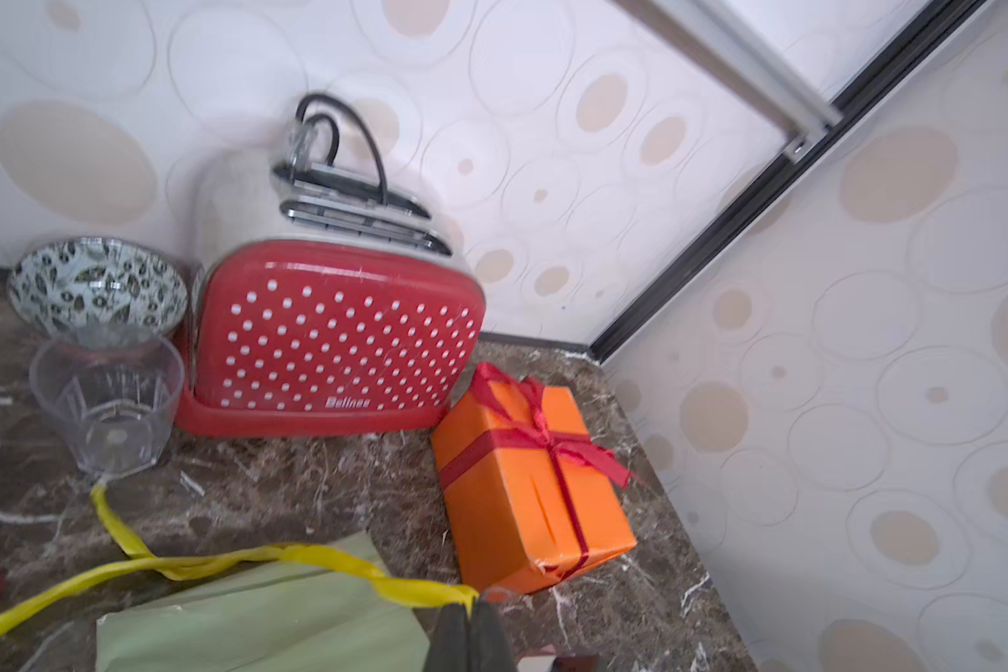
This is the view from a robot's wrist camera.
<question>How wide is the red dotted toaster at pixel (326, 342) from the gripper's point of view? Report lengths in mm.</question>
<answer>238 mm</answer>
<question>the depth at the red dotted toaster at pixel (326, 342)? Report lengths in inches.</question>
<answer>14.2 in</answer>
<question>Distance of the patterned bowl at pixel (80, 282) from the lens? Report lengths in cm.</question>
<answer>39.1 cm</answer>
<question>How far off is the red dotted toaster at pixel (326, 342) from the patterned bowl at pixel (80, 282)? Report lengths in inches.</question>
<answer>9.4 in</answer>
